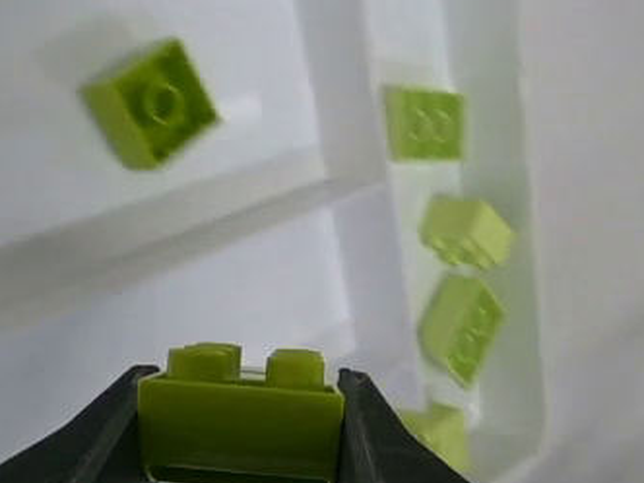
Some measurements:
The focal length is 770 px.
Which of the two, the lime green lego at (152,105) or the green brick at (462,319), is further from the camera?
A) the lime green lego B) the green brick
B) the green brick
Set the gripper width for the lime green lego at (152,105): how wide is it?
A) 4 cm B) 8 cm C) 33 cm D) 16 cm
A) 4 cm
